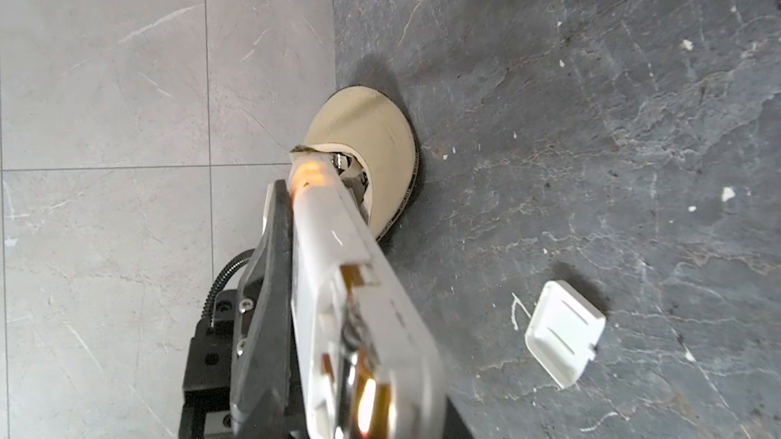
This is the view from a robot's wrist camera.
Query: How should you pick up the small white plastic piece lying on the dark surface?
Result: Grip it gently by its opposite edges, since it looks thin and light and could crack or slip if squeezed hard.
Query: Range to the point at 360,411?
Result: 7.1 cm
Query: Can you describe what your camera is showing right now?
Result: A long white object with shiny gold and silver parts fills the near part of the view, next to dark gripper parts. Beyond it is a flat, beige, rounded piece on a dark grey stone-look surface, with a small white plastic piece and some pale crumbs lying to the right. Light grey tiles cover the left side.
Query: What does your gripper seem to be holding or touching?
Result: It appears to be holding a long white object with shiny metallic parts.
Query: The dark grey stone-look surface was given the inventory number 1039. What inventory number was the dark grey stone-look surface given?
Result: Its inventory number is 1039.
